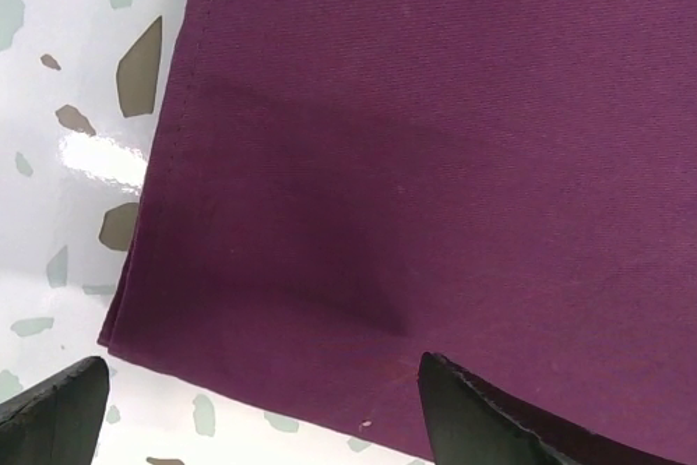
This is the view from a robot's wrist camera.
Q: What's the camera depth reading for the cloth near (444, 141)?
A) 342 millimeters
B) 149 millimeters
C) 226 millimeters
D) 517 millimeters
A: B
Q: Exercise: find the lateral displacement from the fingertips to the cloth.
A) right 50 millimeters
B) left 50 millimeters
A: A
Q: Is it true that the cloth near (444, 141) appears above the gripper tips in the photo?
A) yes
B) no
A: A
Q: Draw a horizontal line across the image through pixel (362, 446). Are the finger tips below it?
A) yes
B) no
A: B
